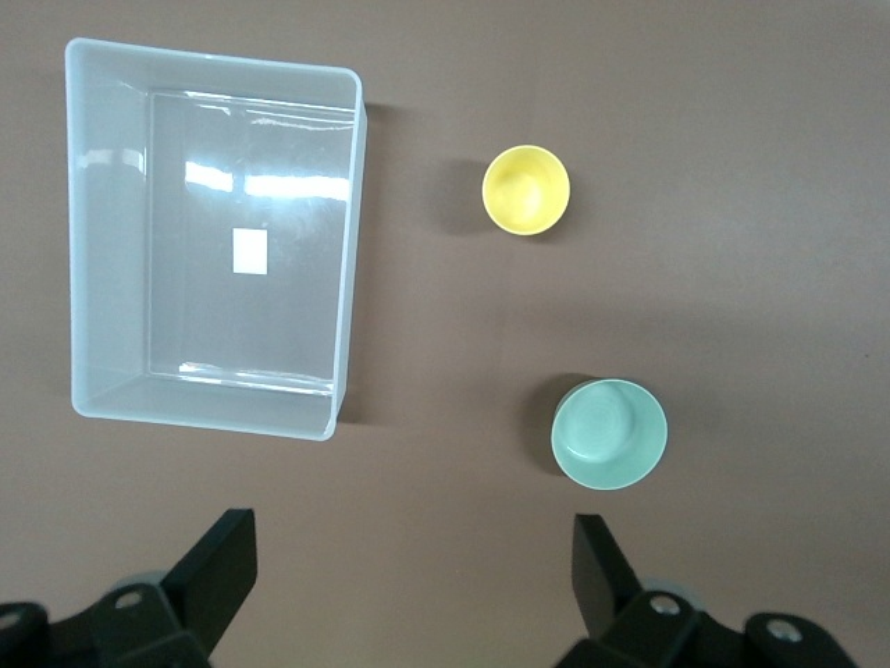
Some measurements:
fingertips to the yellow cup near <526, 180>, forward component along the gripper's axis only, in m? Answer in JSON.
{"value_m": 0.39}
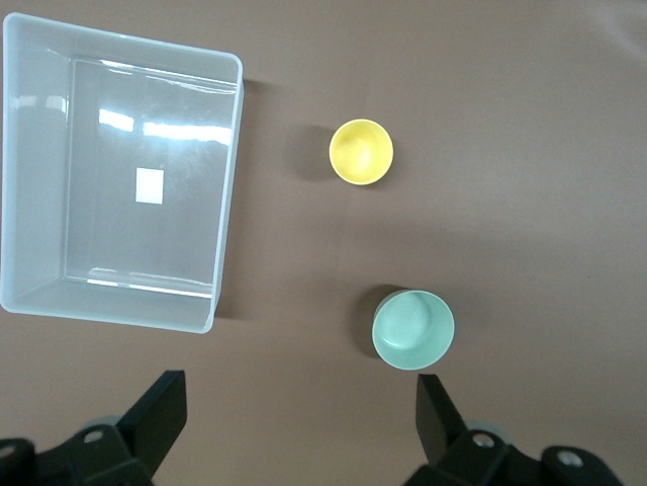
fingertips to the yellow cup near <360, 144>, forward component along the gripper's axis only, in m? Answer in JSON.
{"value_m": 0.39}
